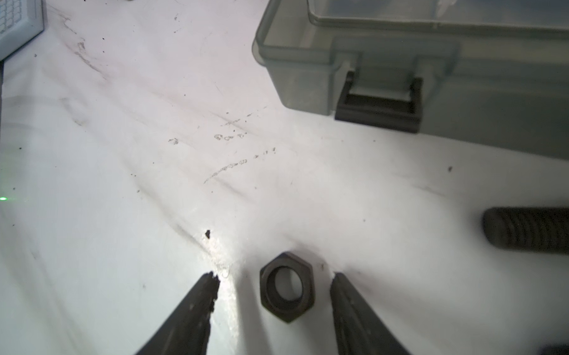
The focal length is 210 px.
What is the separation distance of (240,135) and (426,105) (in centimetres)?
9.7

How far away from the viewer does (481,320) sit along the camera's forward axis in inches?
3.61

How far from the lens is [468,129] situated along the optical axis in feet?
0.313

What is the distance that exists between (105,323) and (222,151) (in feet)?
0.380

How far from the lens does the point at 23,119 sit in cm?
18.7

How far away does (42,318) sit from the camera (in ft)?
0.430

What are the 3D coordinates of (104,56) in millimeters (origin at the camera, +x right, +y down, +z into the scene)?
(-170, -107, 183)

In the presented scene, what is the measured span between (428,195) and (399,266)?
3.4 centimetres

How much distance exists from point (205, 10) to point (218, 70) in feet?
0.212

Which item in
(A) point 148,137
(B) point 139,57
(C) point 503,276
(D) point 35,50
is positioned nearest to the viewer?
(C) point 503,276

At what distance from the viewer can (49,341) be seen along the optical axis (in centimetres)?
12.6

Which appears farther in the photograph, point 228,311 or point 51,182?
point 51,182

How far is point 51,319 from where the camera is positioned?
0.425ft

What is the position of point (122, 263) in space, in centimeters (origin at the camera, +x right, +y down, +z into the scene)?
(-10.2, 5.0, 12.9)

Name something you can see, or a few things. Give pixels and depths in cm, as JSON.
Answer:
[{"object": "organizer box", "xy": [435, 60], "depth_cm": 7.0}, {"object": "table", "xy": [140, 182], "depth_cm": 14.0}, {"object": "black hex nut", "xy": [287, 287], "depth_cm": 10.7}]

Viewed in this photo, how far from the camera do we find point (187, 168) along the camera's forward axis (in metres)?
0.135

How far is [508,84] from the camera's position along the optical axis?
0.067 meters
